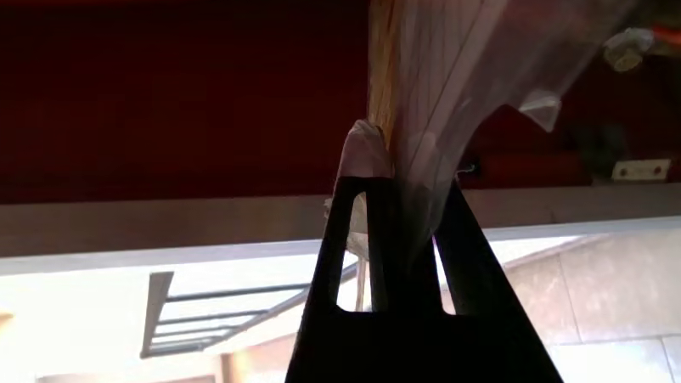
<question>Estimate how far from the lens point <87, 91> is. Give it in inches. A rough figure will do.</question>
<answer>10in</answer>
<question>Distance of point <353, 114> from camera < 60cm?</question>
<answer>Yes</answer>
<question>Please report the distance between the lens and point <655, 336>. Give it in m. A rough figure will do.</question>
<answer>1.53m</answer>
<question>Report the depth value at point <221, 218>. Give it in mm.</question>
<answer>235mm</answer>
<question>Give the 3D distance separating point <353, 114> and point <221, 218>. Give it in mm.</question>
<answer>92mm</answer>
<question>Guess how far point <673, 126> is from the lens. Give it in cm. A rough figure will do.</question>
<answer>36cm</answer>
